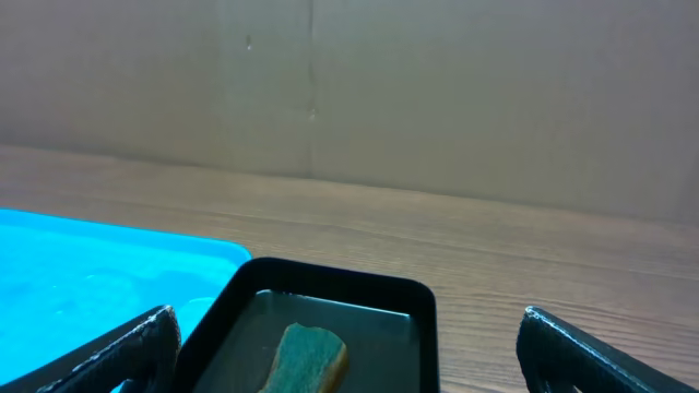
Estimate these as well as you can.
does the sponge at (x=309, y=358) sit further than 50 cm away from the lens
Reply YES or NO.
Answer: NO
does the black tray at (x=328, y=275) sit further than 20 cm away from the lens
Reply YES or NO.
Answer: YES
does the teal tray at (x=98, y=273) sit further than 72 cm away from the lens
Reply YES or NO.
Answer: NO
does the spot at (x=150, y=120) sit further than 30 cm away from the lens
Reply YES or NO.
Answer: YES
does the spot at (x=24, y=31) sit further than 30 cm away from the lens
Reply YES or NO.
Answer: YES
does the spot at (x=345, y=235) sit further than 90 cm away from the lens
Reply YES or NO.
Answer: NO
